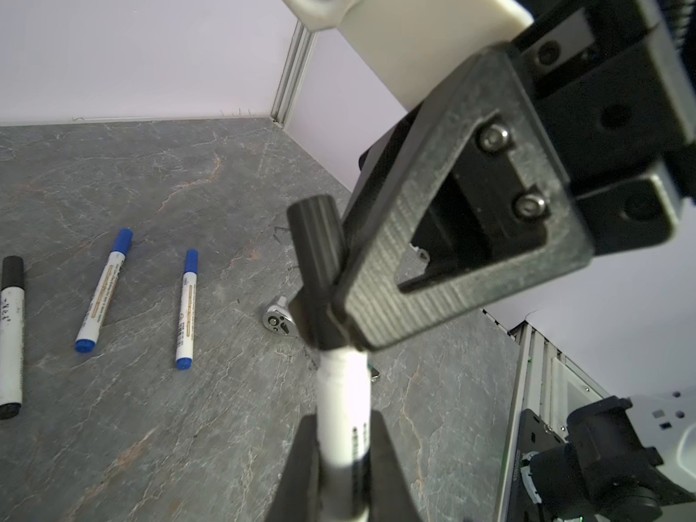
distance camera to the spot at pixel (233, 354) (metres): 0.313
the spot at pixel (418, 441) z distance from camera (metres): 0.351
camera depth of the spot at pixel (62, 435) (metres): 0.215
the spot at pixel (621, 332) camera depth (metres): 0.573
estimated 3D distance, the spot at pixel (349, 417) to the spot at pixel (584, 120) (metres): 0.097
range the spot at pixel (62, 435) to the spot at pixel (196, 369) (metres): 0.098
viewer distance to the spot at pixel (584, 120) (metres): 0.087
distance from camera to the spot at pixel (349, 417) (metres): 0.069
